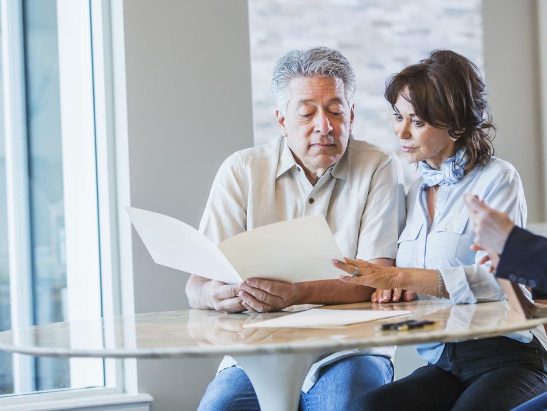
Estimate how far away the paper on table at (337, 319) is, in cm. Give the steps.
Edges: (245, 327), (410, 312)
Physical span ≈ 28.9 cm
Span in pixels = sqrt((410 - 245)^2 + (327 - 312)^2) = 166 px
Focal length ≈ 1680 px
Distance = focal length * physical span / span in pixels = 1680 * 28.9 / 166 = 292.5 cm
